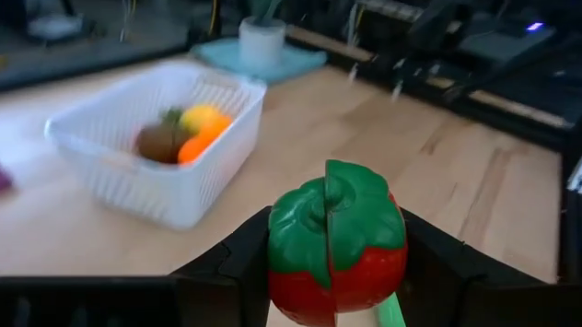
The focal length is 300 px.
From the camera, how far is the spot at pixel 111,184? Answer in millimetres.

About 278mm

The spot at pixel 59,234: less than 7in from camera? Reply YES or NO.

NO

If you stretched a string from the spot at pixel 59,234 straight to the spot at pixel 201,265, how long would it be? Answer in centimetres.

About 28.9cm

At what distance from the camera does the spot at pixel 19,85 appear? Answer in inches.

About 17.9in

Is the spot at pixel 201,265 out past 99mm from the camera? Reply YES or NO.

NO

